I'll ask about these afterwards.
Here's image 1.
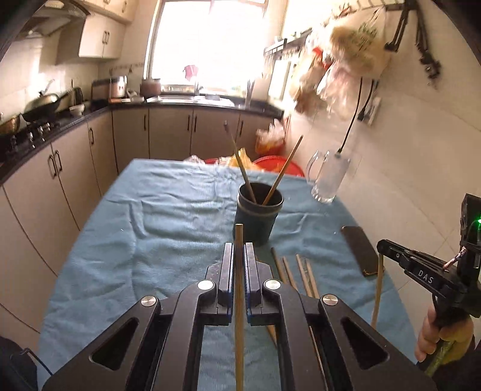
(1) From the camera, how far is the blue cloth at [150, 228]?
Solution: 33.4cm
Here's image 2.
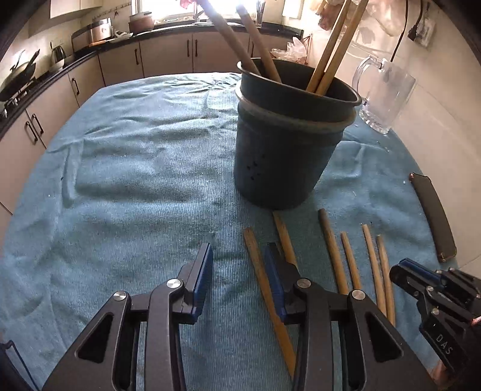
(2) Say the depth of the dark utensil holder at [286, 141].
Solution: 9.7cm
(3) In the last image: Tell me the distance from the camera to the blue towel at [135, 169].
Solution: 16.3cm
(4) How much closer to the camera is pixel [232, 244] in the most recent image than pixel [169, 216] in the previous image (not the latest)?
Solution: 24.0cm
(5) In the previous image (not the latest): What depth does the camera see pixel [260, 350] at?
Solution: 19.2cm
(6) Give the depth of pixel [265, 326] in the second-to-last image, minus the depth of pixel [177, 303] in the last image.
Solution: 15.7cm
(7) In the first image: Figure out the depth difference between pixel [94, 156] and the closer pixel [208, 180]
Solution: 51.5cm
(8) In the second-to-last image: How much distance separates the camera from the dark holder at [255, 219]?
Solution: 30.8cm
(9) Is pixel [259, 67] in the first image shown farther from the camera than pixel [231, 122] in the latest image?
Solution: Yes
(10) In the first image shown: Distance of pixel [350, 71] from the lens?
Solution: 45.9cm
